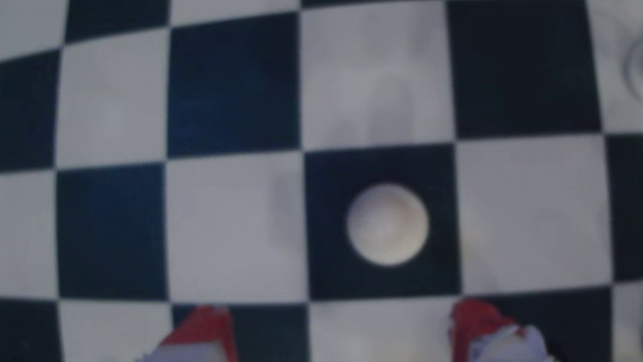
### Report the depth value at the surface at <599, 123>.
152 mm

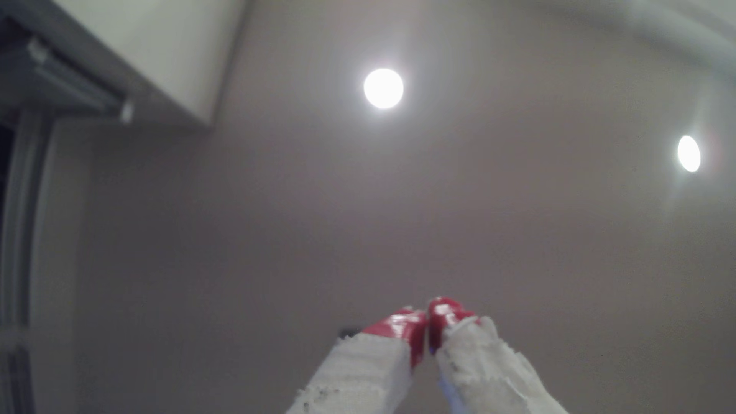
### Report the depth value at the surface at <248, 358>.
1623 mm

